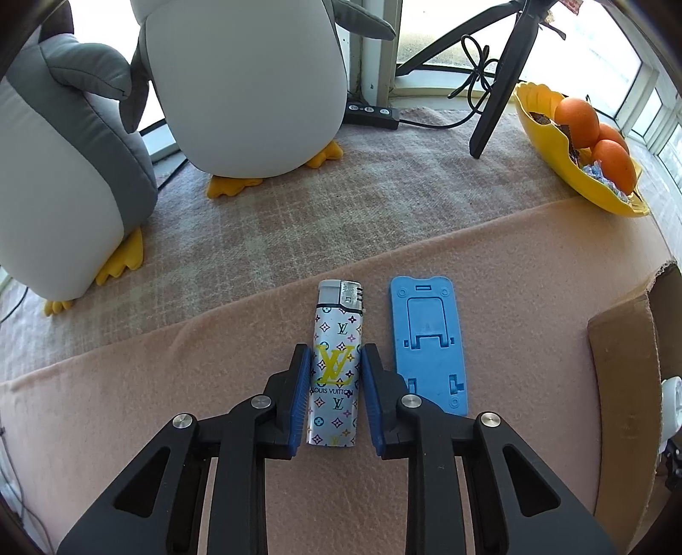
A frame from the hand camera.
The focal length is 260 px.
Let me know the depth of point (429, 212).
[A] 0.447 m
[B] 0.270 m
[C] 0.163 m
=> C
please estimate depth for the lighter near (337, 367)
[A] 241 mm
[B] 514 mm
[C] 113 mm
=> C
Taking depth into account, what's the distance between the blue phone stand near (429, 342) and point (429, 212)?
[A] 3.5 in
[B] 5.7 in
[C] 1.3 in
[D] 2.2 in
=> A
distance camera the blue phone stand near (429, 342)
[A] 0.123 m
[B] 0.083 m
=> A
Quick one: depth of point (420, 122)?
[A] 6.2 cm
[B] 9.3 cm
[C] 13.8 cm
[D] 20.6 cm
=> D
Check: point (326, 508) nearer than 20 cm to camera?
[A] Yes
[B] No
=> A
